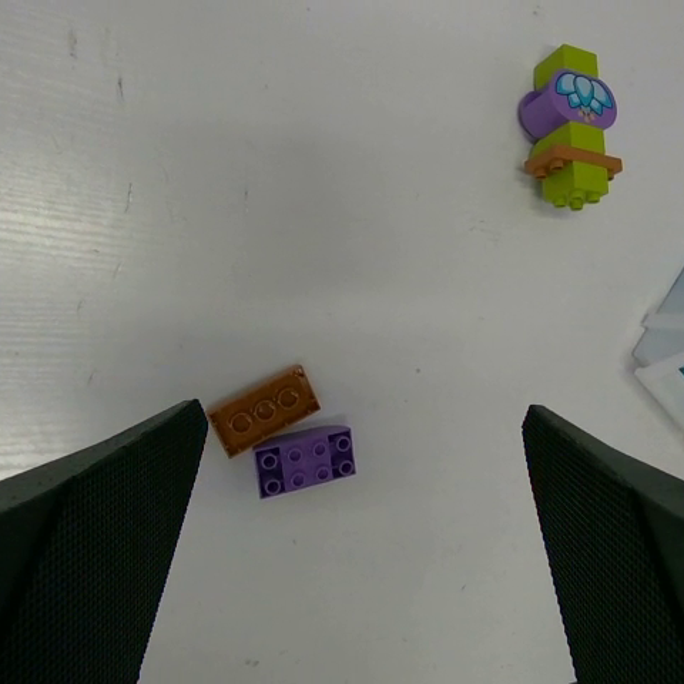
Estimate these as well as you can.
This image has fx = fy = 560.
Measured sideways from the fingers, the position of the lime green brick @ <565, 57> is 12.6 centimetres right.
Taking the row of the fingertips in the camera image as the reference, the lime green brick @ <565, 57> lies above it.
